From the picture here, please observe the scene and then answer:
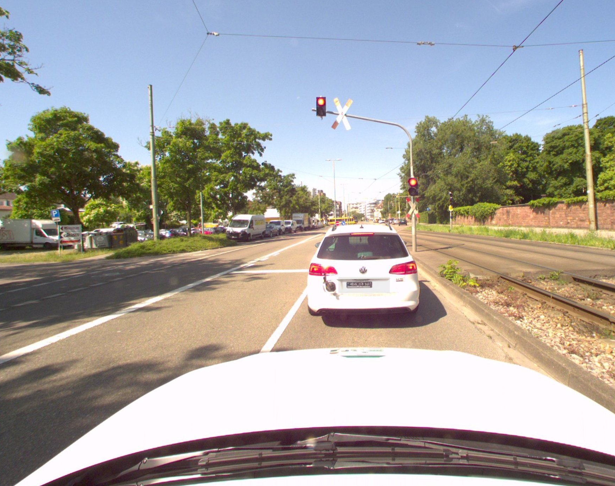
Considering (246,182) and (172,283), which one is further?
(246,182)

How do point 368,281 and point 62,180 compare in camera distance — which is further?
point 62,180

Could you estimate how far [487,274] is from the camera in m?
7.43

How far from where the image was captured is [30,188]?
22.7 metres

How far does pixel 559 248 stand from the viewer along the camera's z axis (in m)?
11.7

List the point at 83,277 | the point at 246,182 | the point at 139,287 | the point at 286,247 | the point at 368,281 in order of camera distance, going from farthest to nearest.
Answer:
the point at 246,182 > the point at 286,247 > the point at 83,277 > the point at 139,287 > the point at 368,281

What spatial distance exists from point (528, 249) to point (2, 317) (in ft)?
48.6

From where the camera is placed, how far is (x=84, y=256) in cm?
2249

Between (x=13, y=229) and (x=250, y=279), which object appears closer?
(x=250, y=279)

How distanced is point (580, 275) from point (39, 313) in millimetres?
11349

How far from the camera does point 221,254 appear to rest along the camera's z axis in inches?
717

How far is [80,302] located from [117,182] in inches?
928

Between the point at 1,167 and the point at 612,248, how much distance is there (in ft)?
103

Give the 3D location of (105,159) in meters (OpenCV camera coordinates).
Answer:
(-13.30, -5.61, 24.70)

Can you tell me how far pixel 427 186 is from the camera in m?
60.0

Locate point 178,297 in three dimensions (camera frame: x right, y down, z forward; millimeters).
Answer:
(-2593, 1078, 7617)

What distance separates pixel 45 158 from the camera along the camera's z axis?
74.5 feet

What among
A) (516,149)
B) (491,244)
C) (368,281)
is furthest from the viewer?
(516,149)

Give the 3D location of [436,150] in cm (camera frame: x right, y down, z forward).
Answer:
(2057, -1445, 5110)

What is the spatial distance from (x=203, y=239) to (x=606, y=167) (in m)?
89.4

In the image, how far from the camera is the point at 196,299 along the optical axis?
7270 millimetres

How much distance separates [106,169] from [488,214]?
35.5 metres

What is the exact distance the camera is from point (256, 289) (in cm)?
797
